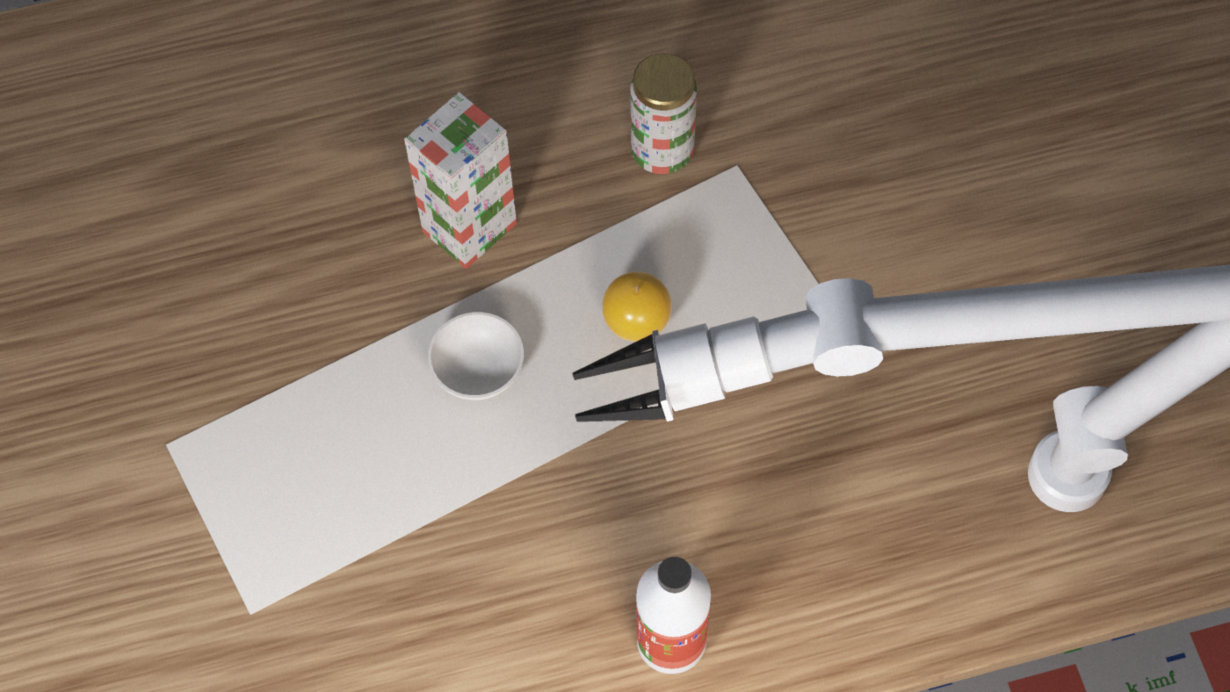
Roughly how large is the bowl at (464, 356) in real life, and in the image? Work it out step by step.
Real size ≈ 9.8 cm
Edges: (428, 356), (523, 356)
Size in the image = 523 − 428 = 95 px
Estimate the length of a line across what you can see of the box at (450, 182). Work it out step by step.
Real size ≈ 9.9 cm
Edges: (415, 190), (510, 171)
Size in the image = √((510 − 415)² + (190 − 171)²) = 97 px
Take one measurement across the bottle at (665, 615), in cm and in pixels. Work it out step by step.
Real size ≈ 6.4 cm
Edges: (637, 615), (708, 615)
Size in the image = 708 − 637 = 71 px
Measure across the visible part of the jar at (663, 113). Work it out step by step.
Real size ≈ 6.7 cm
Edges: (631, 113), (695, 113)
Size in the image = 695 − 631 = 64 px
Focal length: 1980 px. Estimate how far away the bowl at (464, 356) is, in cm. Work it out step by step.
Depth = focal length × real size / size in the image = 1980 × 9.8 / 95 = 204.3 cm
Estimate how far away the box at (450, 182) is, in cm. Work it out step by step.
Depth = focal length × real size / size in the image = 1980 × 9.9 / 97 = 202.1 cm
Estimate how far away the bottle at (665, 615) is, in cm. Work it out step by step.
Depth = focal length × real size / size in the image = 1980 × 6.4 / 71 = 178.5 cm
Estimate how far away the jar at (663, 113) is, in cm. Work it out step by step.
Depth = focal length × real size / size in the image = 1980 × 6.7 / 64 = 207.3 cm
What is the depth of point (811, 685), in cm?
190.0
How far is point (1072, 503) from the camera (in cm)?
195.2
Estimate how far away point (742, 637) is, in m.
1.922
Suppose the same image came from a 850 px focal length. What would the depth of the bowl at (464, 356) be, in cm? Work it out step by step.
Depth = focal length × real size / size in the image = 850 × 9.8 / 95 = 87.7 cm
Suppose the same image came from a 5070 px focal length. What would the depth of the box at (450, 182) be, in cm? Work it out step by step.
Depth = focal length × real size / size in the image = 5070 × 9.9 / 97 = 517.5 cm
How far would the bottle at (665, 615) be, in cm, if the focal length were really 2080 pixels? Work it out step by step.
Depth = focal length × real size / size in the image = 2080 × 6.4 / 71 = 187.5 cm
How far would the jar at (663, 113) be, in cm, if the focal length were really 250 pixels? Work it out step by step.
Depth = focal length × real size / size in the image = 250 × 6.7 / 64 = 26.2 cm
